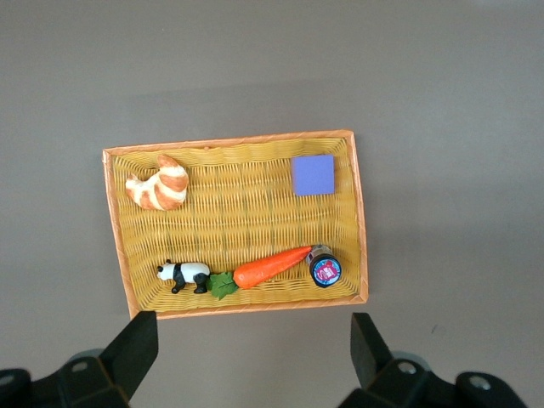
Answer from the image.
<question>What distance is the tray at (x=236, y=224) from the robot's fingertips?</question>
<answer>The separation between the fingertips and the tray at (x=236, y=224) measures 42.4 cm.</answer>
